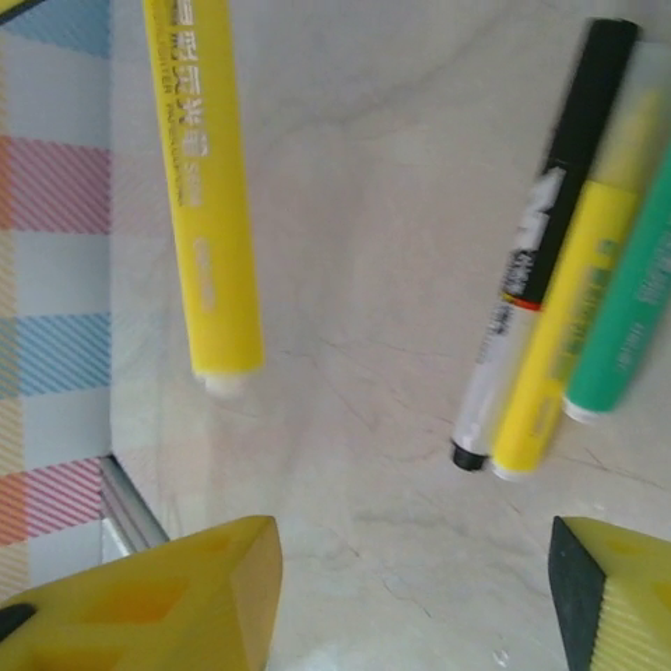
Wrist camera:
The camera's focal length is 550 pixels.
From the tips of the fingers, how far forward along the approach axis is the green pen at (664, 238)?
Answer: 69 millimetres.
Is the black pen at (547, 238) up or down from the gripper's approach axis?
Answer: Up.
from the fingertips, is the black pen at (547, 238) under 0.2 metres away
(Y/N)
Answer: Y.
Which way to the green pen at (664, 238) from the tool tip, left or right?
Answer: Right.
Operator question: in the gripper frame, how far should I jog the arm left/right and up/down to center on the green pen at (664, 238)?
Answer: 64 millimetres right, 33 millimetres up.
